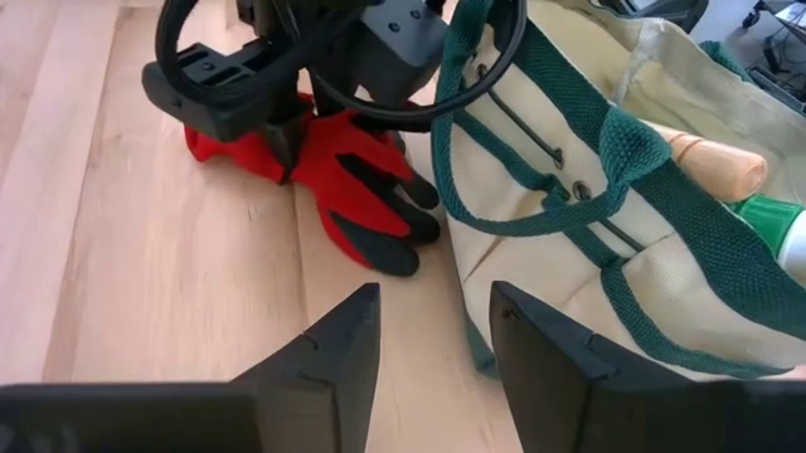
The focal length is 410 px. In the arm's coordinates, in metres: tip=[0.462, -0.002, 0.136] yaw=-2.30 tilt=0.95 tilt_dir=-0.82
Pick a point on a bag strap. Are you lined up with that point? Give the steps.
Bag strap: at (452, 78)
Spot straight below the gripper: (387, 402)
Offset right in the picture ≈ 0.017 m
Offset up in the picture ≈ 0.122 m
Picture right, in the arm's axes = (cos(yaw), sin(yaw)) = (cos(-2.30), sin(-2.30)) = (-0.666, -0.746)
Picture up, in the arm's axes = (-sin(yaw), cos(yaw)) = (0.746, -0.666)
Move = offset right * picture right + offset up * picture up = 0.017 * (-0.666, -0.746) + 0.122 * (0.746, -0.666) = (0.080, -0.094) m
Goal = tip + move = (0.462, -0.002) + (0.080, -0.094) = (0.542, -0.096) m
Length of the move = sqrt(0.080^2 + (-0.094)^2) = 0.123 m
Lined up (within 0.02 m)? 0.123 >= 0.02, so no
